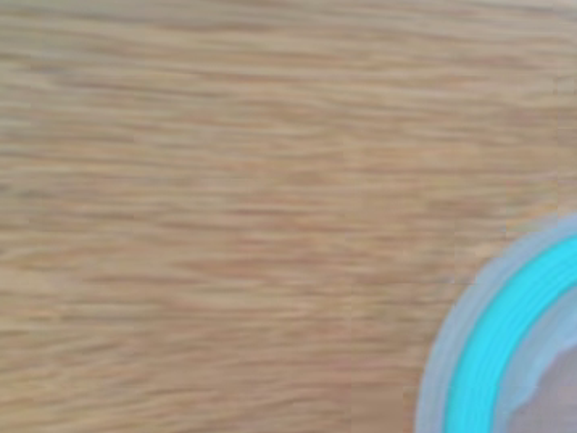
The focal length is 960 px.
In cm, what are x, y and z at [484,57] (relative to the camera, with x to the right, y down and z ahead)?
(3.1, -2.5, 14.9)

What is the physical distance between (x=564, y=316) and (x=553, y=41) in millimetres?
44

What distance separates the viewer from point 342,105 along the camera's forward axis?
0.144 m

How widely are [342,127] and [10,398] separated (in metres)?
0.059

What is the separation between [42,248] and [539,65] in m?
0.080

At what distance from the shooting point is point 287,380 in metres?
0.144

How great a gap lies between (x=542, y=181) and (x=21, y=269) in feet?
0.259

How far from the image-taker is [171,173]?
0.455 ft

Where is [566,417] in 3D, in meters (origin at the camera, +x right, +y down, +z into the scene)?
(0.044, 0.032, 0.154)

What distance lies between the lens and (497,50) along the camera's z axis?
0.149 metres

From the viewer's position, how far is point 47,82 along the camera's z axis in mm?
135

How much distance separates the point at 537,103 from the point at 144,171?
0.062m

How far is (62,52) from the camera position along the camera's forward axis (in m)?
0.135

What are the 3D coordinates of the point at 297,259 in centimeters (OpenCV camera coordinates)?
(0.1, 0.6, 14.3)

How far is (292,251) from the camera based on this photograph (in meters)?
0.143

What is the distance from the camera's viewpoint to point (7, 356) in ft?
0.443

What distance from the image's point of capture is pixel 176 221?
5.48 inches
